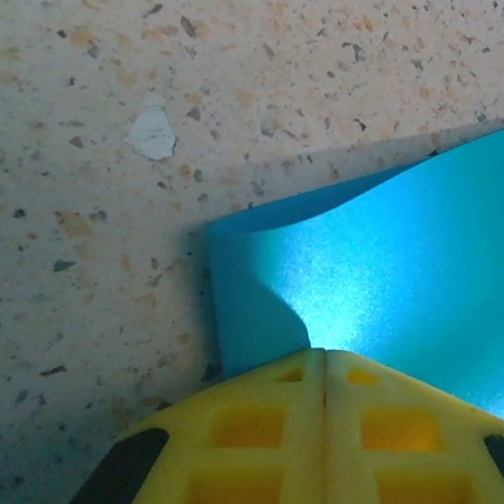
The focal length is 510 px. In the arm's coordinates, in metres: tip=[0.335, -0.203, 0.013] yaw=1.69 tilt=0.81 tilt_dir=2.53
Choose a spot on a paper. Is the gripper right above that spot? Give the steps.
Paper: at (411, 267)
Spot straight below the gripper: (313, 375)
Error right in the picture ≈ 0.021 m
Error up in the picture ≈ 0.021 m
Picture right, in the arm's axes = (cos(yaw), sin(yaw)) = (cos(1.69), sin(1.69)) = (-0.119, 0.993)
Picture up, in the arm's axes = (-sin(yaw), cos(yaw)) = (-0.993, -0.119)
Move = error right × picture right + error up × picture up = 0.021 × (-0.119, 0.993) + 0.021 × (-0.993, -0.119) = (-0.023, 0.018) m
New position = tip + move = (0.335, -0.203) + (-0.023, 0.018) = (0.312, -0.185) m
Length of the move = √((-0.023)² + 0.018²) = 0.029 m
Lined up (within 0.02 m)? 0.029 ≥ 0.02, so no
